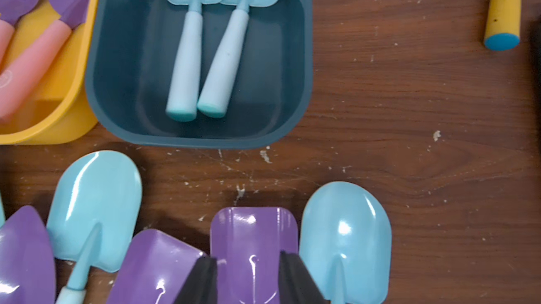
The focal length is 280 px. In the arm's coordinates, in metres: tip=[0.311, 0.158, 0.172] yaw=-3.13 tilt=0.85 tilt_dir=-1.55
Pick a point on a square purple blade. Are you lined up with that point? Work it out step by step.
Square purple blade: pixel (251, 238)
Spot straight below the gripper: (243, 251)
Error right in the image ≈ 0.006 m
Error up in the image ≈ 0.010 m
Image right, in the arm's axes = (cos(yaw), sin(yaw)) = (cos(-3.13), sin(-3.13)) = (-1.000, -0.012)
Image up, in the arm's axes = (-sin(yaw), cos(yaw)) = (0.012, -1.000)
Move = error right * image right + error up * image up = 0.006 * (-1.000, -0.012) + 0.010 * (0.012, -1.000) = (-0.006, -0.010) m
Goal = tip + move = (0.311, 0.158) + (-0.006, -0.010) = (0.305, 0.148) m
Distance to move = sqrt((-0.006)^2 + (-0.010)^2) = 0.012 m
Lined up (within 0.02 m)? 0.012 < 0.02, so yes
